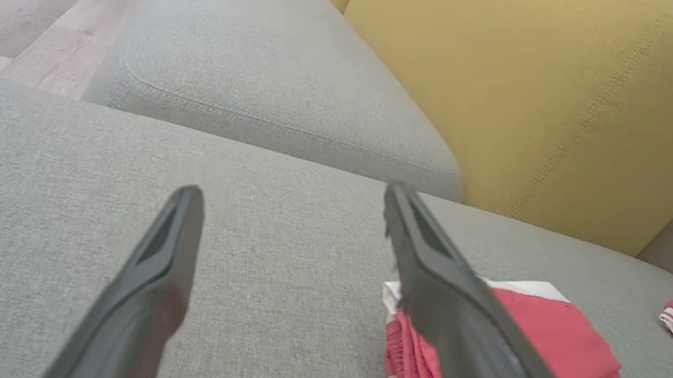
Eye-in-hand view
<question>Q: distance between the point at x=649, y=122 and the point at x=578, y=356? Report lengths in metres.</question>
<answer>0.512 m</answer>
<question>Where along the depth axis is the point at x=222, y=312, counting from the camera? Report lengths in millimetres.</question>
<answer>246 mm</answer>
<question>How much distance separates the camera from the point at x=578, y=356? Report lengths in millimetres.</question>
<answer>265 mm</answer>
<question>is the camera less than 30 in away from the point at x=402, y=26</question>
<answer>no</answer>
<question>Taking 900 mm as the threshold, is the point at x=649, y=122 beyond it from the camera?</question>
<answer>no</answer>
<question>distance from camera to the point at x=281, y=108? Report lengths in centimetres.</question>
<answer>60.2 cm</answer>
